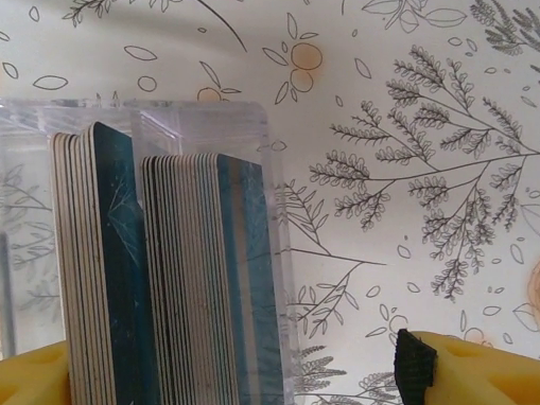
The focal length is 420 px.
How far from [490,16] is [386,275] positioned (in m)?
0.13

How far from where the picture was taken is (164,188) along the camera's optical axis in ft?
0.26

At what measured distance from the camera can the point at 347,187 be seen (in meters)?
0.17

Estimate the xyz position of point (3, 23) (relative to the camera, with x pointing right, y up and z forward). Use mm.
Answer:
(-89, 60, 132)

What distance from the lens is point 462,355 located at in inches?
3.11

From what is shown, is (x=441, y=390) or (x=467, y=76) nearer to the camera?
(x=441, y=390)

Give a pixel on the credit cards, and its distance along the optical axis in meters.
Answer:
(194, 303), 0.079 meters

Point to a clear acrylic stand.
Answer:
(3, 208)

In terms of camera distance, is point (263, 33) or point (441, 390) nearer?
point (441, 390)

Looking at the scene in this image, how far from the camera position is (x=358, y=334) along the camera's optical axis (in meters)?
0.17

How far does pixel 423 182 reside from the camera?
0.576 ft

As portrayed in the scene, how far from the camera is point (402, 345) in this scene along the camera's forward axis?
93 mm

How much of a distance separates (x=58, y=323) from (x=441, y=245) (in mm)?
150

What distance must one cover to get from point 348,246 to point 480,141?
0.08 m

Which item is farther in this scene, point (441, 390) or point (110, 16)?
point (110, 16)

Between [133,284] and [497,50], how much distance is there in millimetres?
191

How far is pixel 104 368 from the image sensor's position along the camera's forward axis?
6.7 cm

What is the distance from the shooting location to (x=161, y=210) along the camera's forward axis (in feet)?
0.26

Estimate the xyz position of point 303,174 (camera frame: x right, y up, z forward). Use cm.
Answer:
(1.3, 1.1, 16.1)
